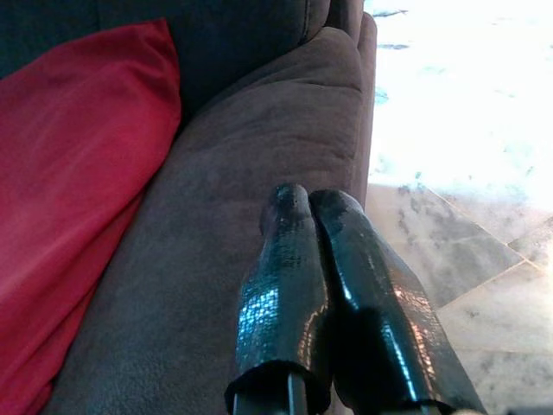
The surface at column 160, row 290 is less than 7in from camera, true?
No.

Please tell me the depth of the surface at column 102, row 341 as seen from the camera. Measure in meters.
0.248m.

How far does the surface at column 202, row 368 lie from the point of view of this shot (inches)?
8.1in.

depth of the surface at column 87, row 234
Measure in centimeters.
31.4cm.

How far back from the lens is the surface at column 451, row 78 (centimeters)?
116.7cm.

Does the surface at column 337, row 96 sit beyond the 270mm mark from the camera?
Yes.

